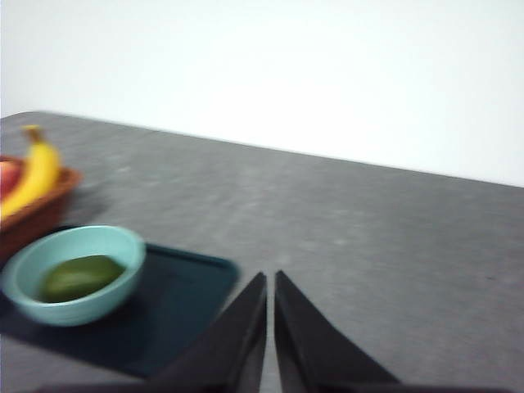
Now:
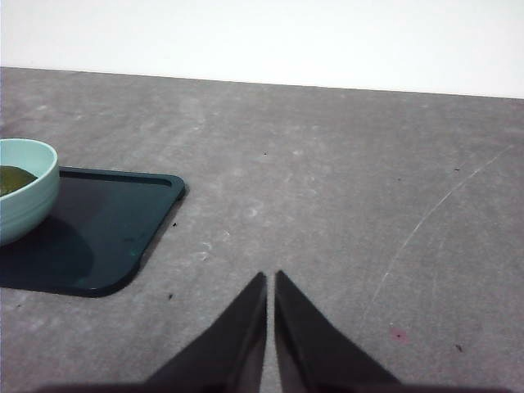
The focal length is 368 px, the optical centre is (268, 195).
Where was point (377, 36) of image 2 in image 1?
[427, 124]
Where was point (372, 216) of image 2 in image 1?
[403, 327]
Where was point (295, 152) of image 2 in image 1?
[338, 241]
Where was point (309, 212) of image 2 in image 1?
[344, 314]
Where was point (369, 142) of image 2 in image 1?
[410, 237]
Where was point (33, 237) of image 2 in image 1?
[113, 314]
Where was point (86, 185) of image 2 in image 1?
[156, 262]
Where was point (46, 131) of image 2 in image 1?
[126, 197]
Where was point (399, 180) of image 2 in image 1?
[434, 286]
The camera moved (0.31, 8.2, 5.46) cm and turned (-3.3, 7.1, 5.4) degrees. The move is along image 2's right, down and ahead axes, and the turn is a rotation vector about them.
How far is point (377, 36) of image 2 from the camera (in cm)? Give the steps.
Same point in image 1: (427, 124)
Lens distortion: small
With the camera's turn undone = (427, 124) rotated by (3.3, -7.1, -5.4) degrees = (369, 93)
Parallax in y = 93 − 36 = 57 px
Pixels from centre = 93 − 195 = -102 px
Depth = (focal length × move down − pixels from centre × move ahead) / parallax = (368 × 8.2 − (-102) × 5.46) / 57 = (3017.6 − (-556.92)) / 57 = 3574.52 / 57 = 62.7 cm
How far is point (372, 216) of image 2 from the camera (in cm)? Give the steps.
Same point in image 1: (403, 327)
Lens distortion: small
With the camera's turn undone = (403, 327) rotated by (3.3, -7.1, -5.4) degrees = (362, 289)
Parallax in y = 289 − 216 = 73 px
Pixels from centre = 289 − 195 = 94 px
Depth = (focal length × move down − pixels from centre × move ahead) / parallax = (368 × 8.2 − 94 × 5.46) / 73 = (3017.6 − 513.24) / 73 = 2504.36 / 73 = 34.3 cm
